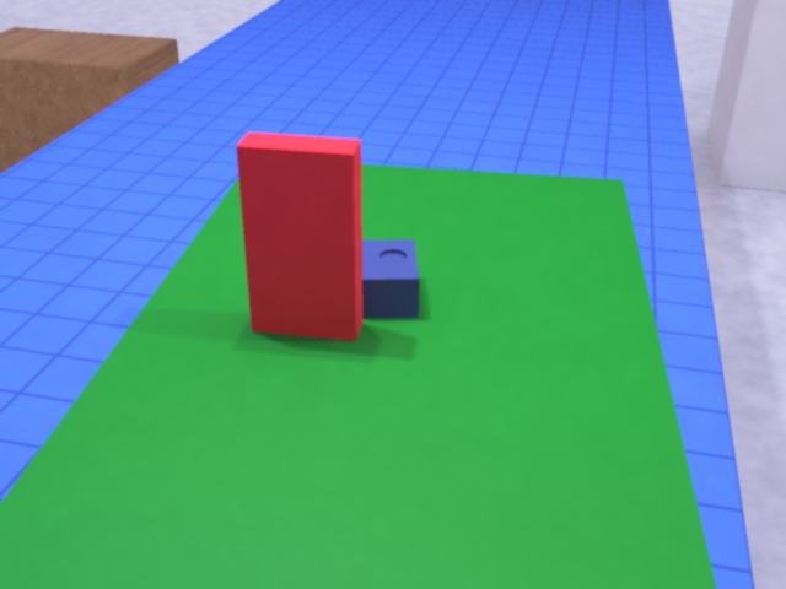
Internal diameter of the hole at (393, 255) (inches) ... 0.9 inches
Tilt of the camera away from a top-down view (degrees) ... 60 degrees
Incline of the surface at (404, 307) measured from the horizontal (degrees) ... 90 degrees
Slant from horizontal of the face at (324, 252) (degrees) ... 90 degrees
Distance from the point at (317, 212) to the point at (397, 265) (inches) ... 4.0 inches
